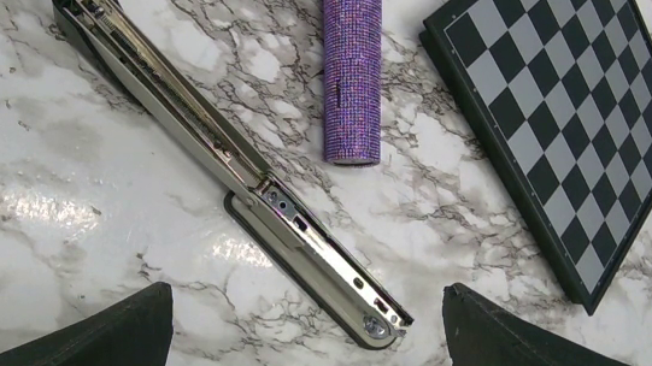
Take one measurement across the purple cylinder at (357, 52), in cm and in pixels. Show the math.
Physical span ≈ 3.7 cm
Edges: (324, 52), (380, 52)
Span in the image = 380 - 324 = 56 px
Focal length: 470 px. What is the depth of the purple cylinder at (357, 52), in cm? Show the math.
Distance = focal length * physical span / span in the image = 470 * 3.7 / 56 = 31.1 cm
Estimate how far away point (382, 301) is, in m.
0.314
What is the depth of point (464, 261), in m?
0.395
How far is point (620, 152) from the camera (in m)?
0.494
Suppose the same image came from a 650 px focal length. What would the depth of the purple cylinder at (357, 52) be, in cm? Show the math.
Distance = focal length * physical span / span in the image = 650 * 3.7 / 56 = 42.9 cm
